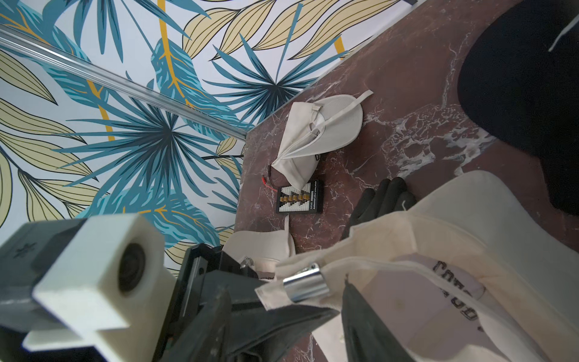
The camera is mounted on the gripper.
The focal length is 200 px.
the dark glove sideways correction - Right by 15.7 cm
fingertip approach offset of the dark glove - 19.7 cm
